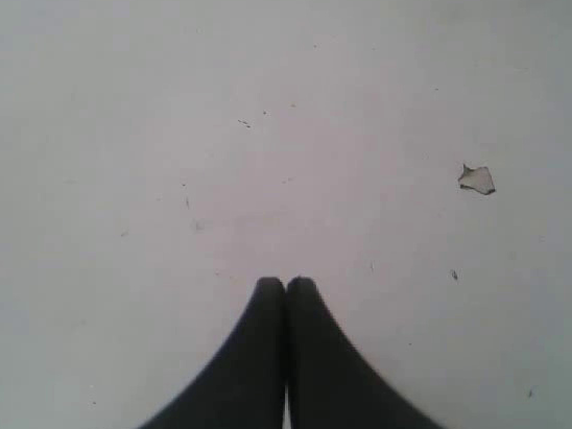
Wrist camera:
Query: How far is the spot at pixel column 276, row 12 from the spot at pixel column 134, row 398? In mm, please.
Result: My estimate is 286 mm.
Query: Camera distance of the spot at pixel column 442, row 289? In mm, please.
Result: That's 246 mm.
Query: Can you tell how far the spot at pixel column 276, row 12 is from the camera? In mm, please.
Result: Depth: 378 mm.
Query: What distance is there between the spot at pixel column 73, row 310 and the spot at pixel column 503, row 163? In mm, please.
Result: Around 242 mm.
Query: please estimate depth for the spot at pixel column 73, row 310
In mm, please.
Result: 225 mm or so.
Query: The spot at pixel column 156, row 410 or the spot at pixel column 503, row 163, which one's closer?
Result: The spot at pixel column 156, row 410.
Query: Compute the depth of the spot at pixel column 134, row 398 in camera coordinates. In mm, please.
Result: It's about 206 mm away.
